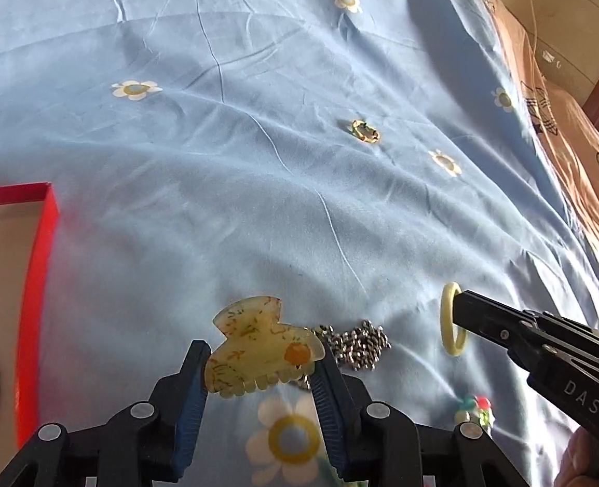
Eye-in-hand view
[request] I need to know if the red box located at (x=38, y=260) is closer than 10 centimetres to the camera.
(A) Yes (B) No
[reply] B
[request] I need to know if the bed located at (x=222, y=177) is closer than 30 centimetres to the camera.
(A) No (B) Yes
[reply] B
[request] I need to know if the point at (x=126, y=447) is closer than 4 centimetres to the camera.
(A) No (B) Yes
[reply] A
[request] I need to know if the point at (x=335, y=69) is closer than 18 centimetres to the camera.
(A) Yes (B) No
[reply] B
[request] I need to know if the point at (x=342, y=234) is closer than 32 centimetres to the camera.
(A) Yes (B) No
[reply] A
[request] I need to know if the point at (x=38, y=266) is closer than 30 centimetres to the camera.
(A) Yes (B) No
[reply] A
